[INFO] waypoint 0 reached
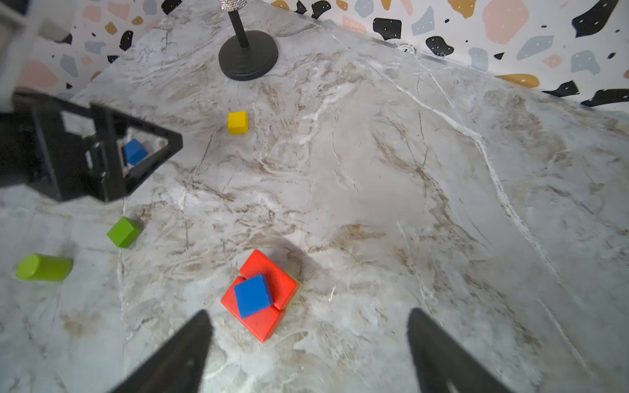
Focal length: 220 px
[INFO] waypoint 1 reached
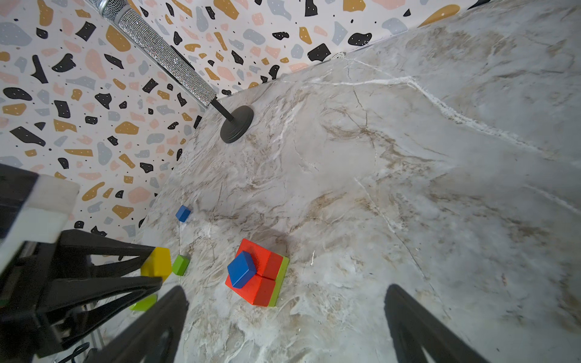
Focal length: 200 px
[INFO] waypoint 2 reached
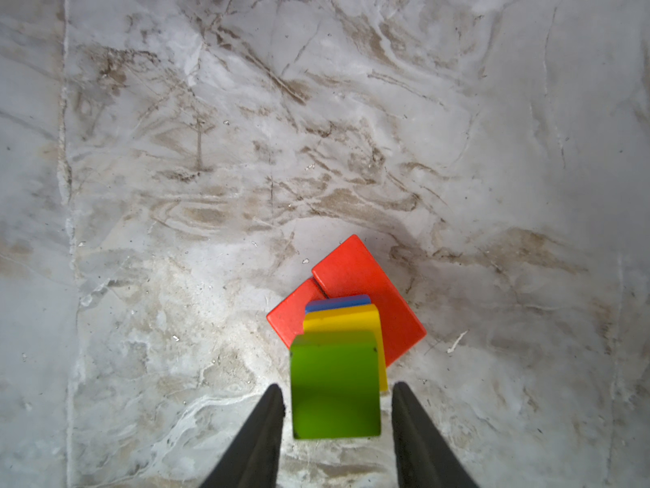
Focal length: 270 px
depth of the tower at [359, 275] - 13.7 cm.
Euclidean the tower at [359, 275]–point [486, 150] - 12.2 cm.
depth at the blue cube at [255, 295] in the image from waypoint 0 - 21.3 cm.
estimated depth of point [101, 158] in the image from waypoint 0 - 16.0 cm.
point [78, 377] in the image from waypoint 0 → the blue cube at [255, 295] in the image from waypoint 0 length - 24.7 cm.
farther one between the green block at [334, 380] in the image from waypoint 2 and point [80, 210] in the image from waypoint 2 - Point [80, 210] in the image from waypoint 2.
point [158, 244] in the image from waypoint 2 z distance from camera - 19.2 cm.
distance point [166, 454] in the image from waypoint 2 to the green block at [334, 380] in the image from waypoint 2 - 17.1 cm.
